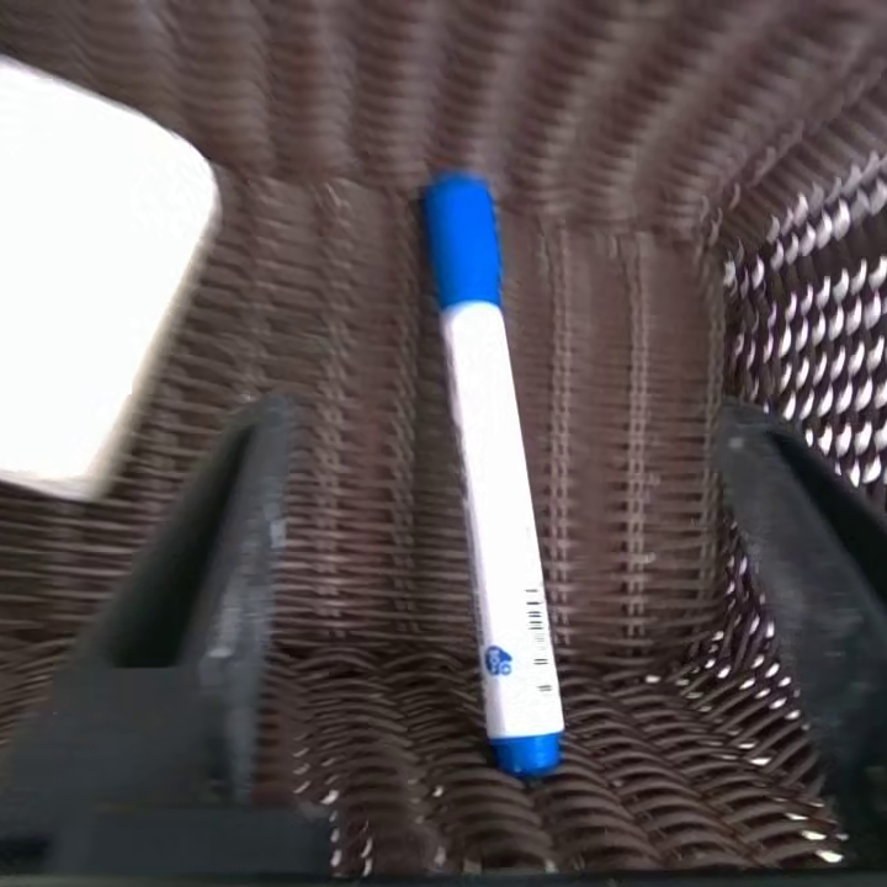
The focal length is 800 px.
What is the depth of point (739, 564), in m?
0.24
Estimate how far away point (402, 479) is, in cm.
22.9
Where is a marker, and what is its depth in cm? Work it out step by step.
Location: (493, 493)
Opposite edges: (457, 174), (531, 775)
Size in the image = sqrt((531 - 457)**2 + (775 - 174)**2) = 606 px
Real size ~ 15.9 cm
Distance = focal length * real size / size in the image = 800 * 15.9 / 606 = 21.0 cm
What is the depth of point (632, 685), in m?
0.23
